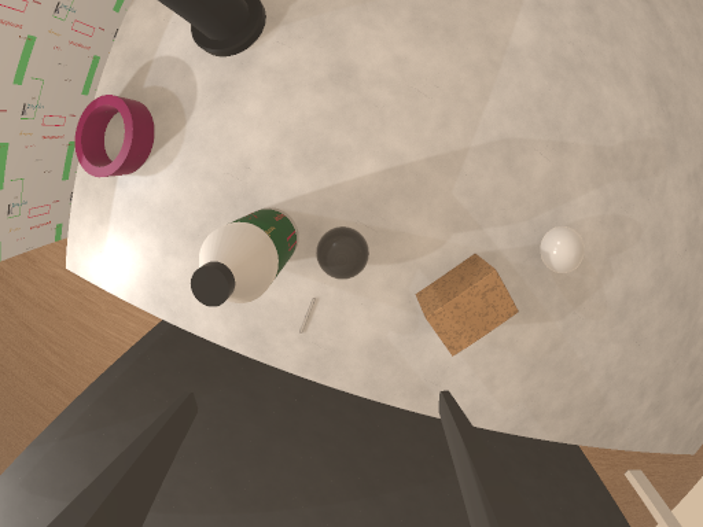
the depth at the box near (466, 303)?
Roughly 340mm.

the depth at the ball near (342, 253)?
Roughly 342mm.

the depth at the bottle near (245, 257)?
Roughly 253mm.

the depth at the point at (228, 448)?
Roughly 620mm.

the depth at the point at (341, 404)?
Roughly 912mm.

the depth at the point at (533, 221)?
Roughly 384mm.

